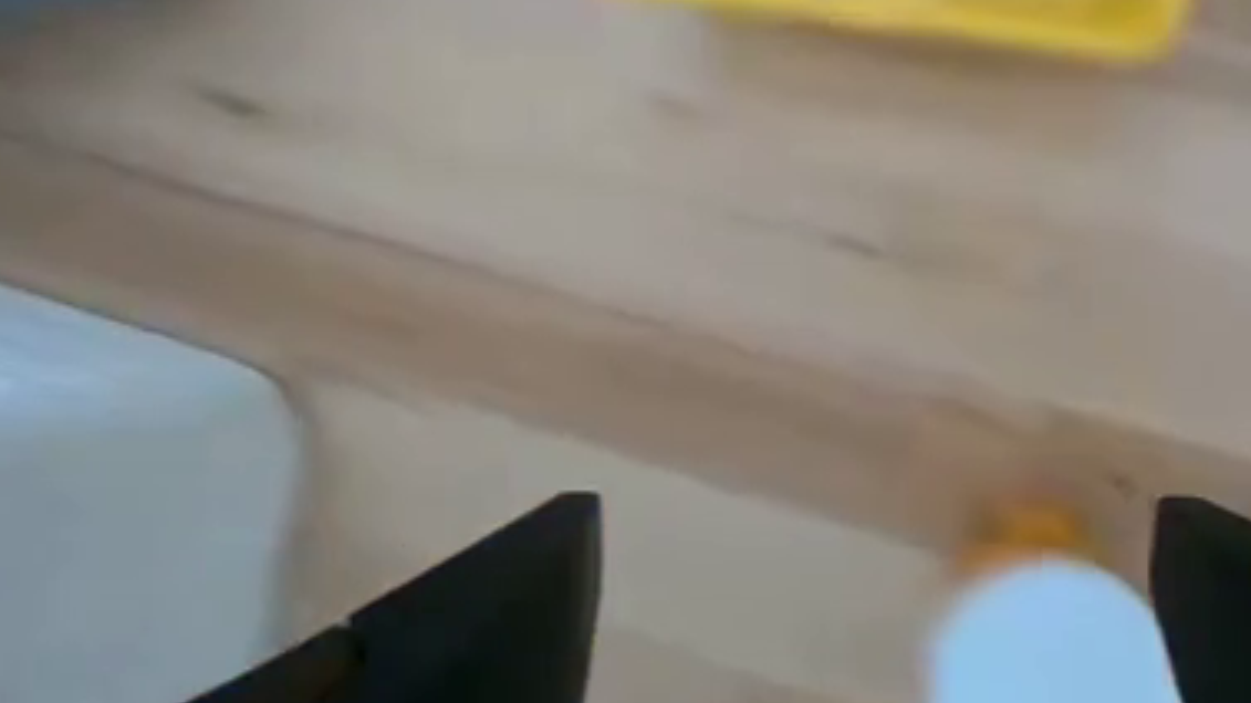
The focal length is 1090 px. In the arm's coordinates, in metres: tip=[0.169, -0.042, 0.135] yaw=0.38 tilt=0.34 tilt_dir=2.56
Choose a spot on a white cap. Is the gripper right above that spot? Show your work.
White cap: at (1050, 681)
Spot straight below the gripper: (950, 383)
Gap right in the image ≈ 0.021 m
Gap up in the image ≈ -0.047 m
Image right, in the arm's axes = (cos(yaw), sin(yaw)) = (cos(0.38), sin(0.38)) = (0.929, 0.371)
Image up, in the arm's axes = (-sin(yaw), cos(yaw)) = (-0.371, 0.929)
Move = gap right * image right + gap up * image up = 0.021 * (0.929, 0.371) + (-0.047) * (-0.371, 0.929) = (0.037, -0.036) m
New position = tip + move = (0.169, -0.042) + (0.037, -0.036) = (0.206, -0.078) m
Distance to move = sqrt(0.037^2 + (-0.036)^2) = 0.052 m
Lined up (within 0.02 m)? 0.052 >= 0.02, so no
